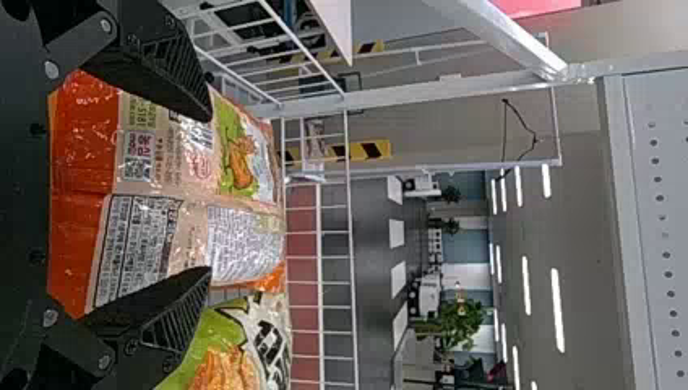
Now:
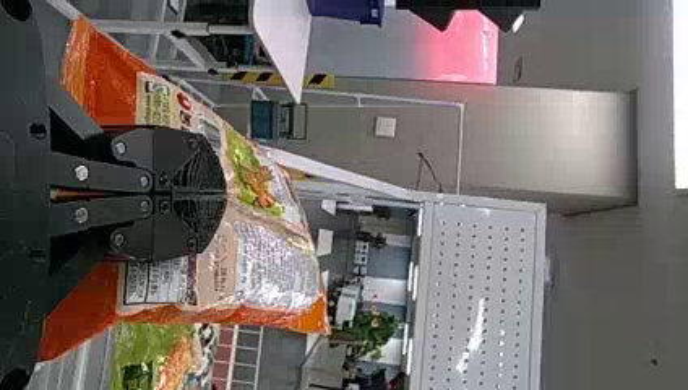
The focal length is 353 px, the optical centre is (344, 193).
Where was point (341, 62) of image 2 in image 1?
[389, 26]
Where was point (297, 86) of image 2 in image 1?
[347, 43]
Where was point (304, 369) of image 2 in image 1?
[396, 364]
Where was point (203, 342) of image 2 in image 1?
[265, 355]
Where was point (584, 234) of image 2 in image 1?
out of view
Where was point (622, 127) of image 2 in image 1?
out of view
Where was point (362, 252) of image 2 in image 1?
[436, 240]
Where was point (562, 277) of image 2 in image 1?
out of view
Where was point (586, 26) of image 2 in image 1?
out of view
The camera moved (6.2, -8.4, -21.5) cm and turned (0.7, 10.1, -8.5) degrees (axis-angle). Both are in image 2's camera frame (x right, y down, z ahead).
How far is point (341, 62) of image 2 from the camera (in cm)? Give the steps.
Same point in image 1: (389, 26)
Lens distortion: small
With the camera's turn undone = (389, 26) rotated by (-0.7, -10.1, 8.5) degrees = (350, 37)
Parallax in y = 37 - 62 = -25 px
Pixels from centre = 37 - 193 = -156 px
Depth = (focal length * move down - pixels from centre * move ahead) / parallax = (353 * (-8.4) - (-156) * (-21.5)) / (-25) = (-2965.2 - 3354) / (-25) = -6319.2 / (-25) = 252.8 cm
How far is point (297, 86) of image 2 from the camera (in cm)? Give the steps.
Same point in image 1: (347, 43)
Lens distortion: small
With the camera's turn undone = (347, 43) rotated by (-0.7, -10.1, 8.5) degrees = (307, 44)
Parallax in y = 44 - 86 = -42 px
Pixels from centre = 44 - 193 = -149 px
Depth = (focal length * move down - pixels from centre * move ahead) / parallax = (353 * (-8.4) - (-149) * (-21.5)) / (-42) = (-2965.2 - 3203.5) / (-42) = -6168.7 / (-42) = 146.9 cm
